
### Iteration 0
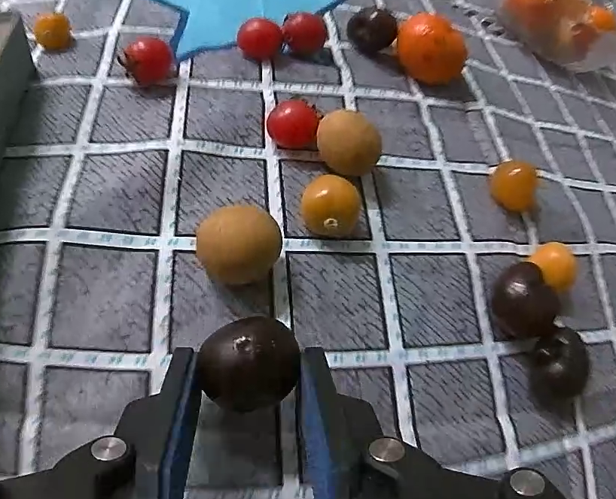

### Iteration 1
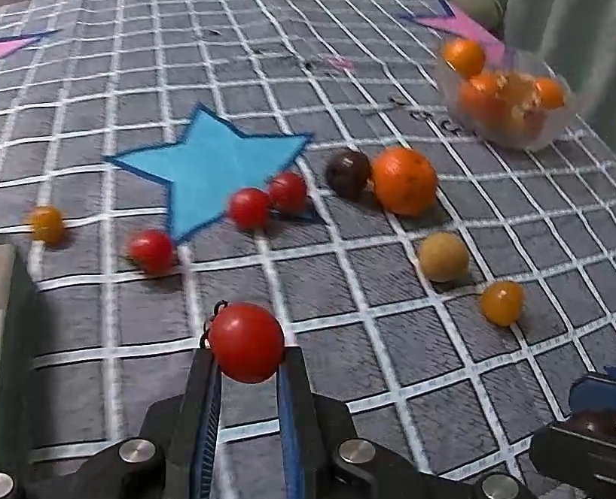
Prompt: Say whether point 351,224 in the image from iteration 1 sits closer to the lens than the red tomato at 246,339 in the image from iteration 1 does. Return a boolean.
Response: false

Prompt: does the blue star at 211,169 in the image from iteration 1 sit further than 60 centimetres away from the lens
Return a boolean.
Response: false

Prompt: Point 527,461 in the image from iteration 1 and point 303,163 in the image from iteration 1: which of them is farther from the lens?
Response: point 303,163 in the image from iteration 1

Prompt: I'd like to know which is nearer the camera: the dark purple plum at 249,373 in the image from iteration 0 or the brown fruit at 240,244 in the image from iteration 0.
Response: the dark purple plum

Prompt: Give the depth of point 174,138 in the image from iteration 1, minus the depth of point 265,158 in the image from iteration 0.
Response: 10.2 centimetres

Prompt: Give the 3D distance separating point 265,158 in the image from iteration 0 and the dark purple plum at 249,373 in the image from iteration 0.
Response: 10.1 centimetres

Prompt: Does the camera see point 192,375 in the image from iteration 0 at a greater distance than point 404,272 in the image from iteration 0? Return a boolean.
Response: false

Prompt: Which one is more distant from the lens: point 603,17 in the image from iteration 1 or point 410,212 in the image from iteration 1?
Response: point 603,17 in the image from iteration 1

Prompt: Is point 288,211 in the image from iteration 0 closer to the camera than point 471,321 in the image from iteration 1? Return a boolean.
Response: true

